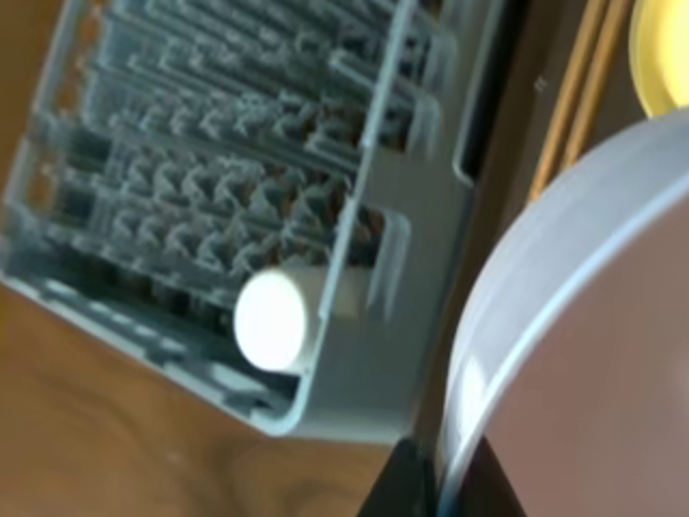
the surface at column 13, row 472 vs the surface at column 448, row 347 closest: surface at column 448, row 347
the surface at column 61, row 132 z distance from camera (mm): 737
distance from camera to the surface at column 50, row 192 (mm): 739
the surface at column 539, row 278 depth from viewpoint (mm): 83
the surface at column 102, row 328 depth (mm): 538
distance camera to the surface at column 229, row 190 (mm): 602
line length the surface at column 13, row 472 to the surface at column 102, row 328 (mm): 389
